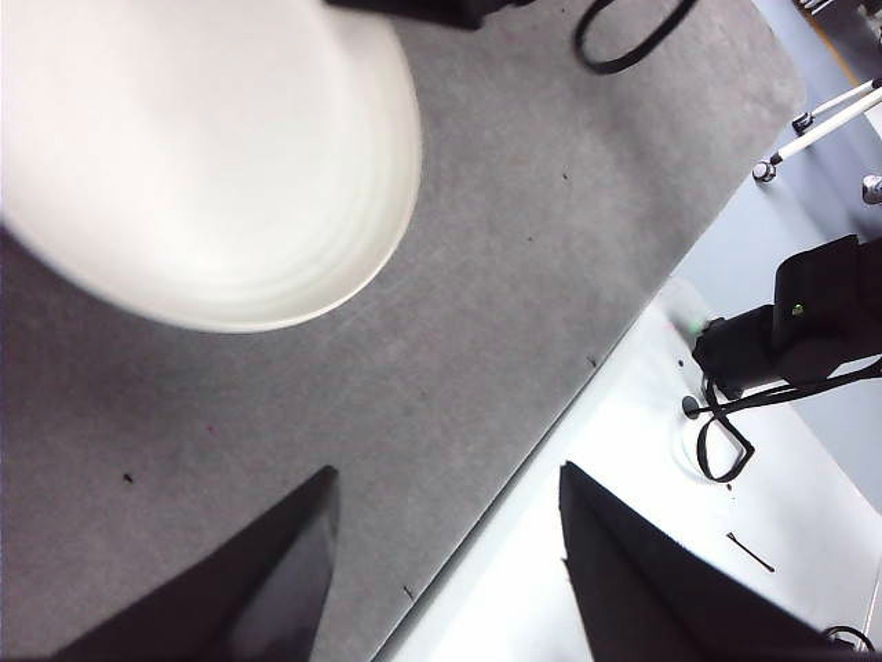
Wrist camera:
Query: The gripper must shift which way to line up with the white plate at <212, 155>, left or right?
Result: Left
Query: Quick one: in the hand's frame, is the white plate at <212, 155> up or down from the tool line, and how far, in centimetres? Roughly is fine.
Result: 5 centimetres up
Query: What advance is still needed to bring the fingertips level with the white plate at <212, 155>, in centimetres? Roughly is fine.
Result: About 20 centimetres
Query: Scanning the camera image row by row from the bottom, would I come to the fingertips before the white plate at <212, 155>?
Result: Yes
